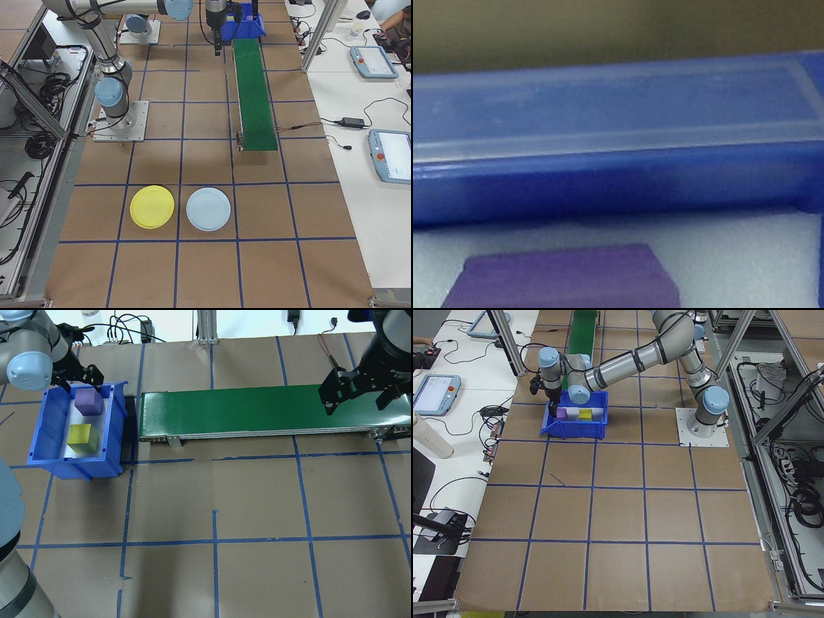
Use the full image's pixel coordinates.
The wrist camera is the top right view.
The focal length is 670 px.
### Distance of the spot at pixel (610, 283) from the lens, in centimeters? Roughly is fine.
about 18 cm

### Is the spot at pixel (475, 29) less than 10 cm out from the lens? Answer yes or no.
no

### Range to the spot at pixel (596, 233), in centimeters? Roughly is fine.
about 23 cm

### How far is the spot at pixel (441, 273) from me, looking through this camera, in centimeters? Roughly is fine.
about 22 cm

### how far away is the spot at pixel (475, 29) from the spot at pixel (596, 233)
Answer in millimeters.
about 92 mm

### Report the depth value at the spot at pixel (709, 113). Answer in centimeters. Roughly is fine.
about 20 cm

